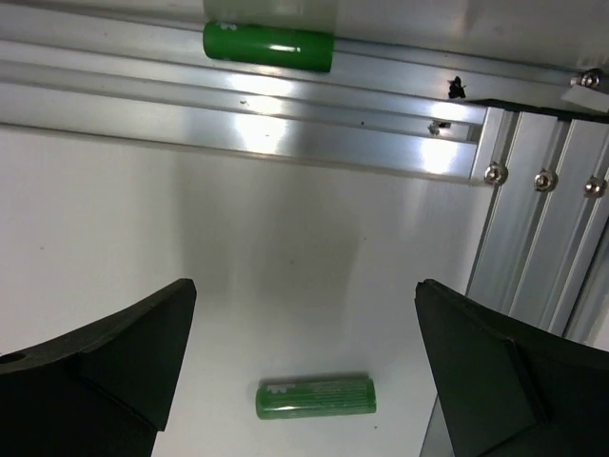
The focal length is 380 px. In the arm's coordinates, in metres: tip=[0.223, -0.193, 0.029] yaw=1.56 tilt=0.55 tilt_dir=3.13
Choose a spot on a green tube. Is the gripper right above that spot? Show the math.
Green tube: at (315, 398)
Spot straight below the gripper: (305, 247)
Error right in the picture ≈ 0.004 m
Error up in the picture ≈ -0.091 m
Picture right, in the arm's axes = (cos(yaw), sin(yaw)) = (cos(1.56), sin(1.56)) = (0.011, 1.000)
Picture up, in the arm's axes = (-sin(yaw), cos(yaw)) = (-1.000, 0.011)
Move = error right × picture right + error up × picture up = 0.004 × (0.011, 1.000) + (-0.091) × (-1.000, 0.011) = (0.091, 0.003) m
Target = tip + move = (0.223, -0.193) + (0.091, 0.003) = (0.314, -0.190) m
Length of the move = √(0.091² + 0.003²) = 0.091 m
Lined up (within 0.02 m)? 0.091 ≥ 0.02, so no
